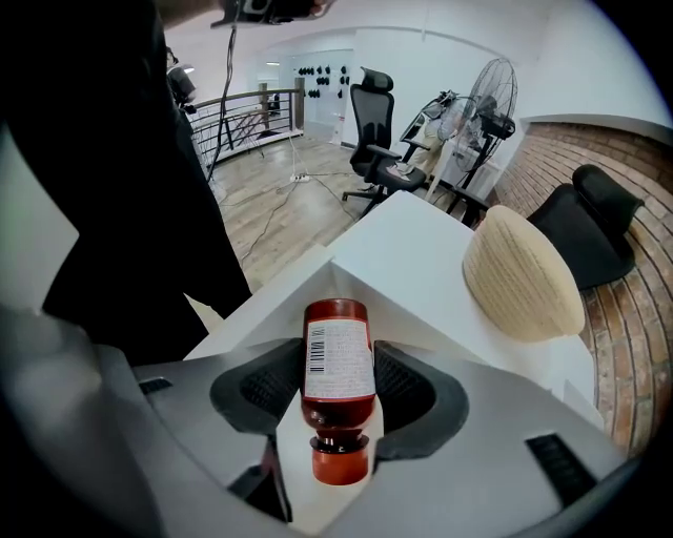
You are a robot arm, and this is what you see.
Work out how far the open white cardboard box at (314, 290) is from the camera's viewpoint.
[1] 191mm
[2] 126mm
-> 2
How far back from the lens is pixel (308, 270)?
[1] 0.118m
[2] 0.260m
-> 1
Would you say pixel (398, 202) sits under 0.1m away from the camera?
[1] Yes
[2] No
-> 2
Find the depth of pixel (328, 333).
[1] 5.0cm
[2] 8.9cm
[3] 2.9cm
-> 2
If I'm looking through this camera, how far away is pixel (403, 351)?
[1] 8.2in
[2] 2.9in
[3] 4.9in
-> 2
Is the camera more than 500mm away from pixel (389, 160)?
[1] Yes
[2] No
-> 1
